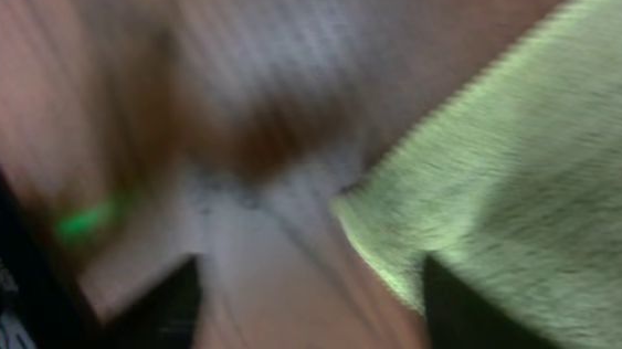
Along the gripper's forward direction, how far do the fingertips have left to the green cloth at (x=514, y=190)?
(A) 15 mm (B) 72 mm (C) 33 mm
(A) 15 mm
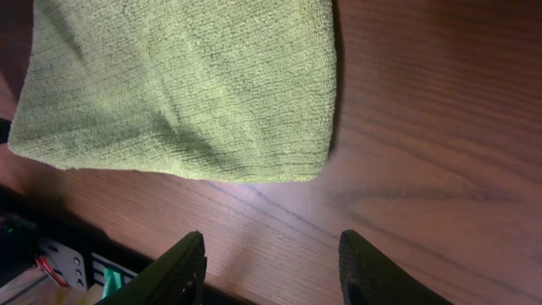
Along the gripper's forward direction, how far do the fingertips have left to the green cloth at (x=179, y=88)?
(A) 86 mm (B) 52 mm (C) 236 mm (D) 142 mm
(D) 142 mm
